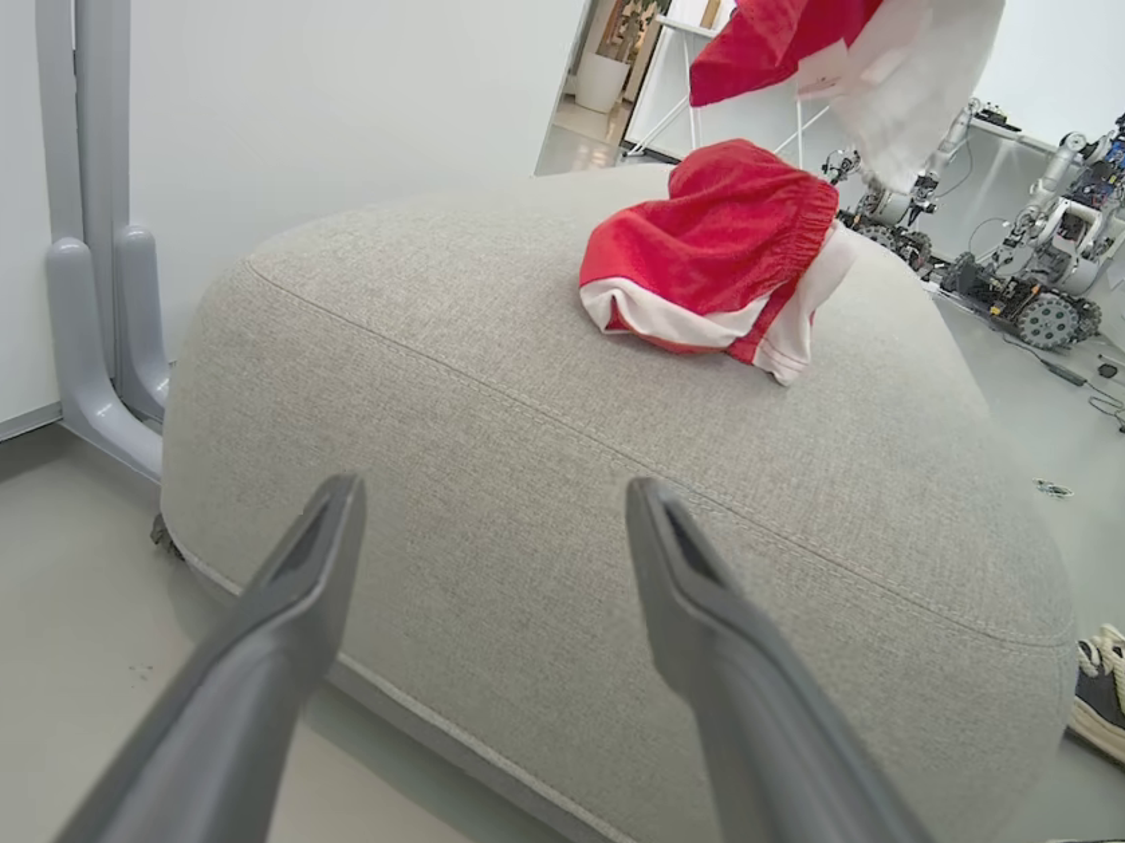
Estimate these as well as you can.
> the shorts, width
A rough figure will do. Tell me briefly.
Just about 12 cm.
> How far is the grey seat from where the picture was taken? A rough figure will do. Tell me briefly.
Roughly 33 cm from the viewpoint.
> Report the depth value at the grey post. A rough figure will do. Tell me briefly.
Somewhere near 57 cm.
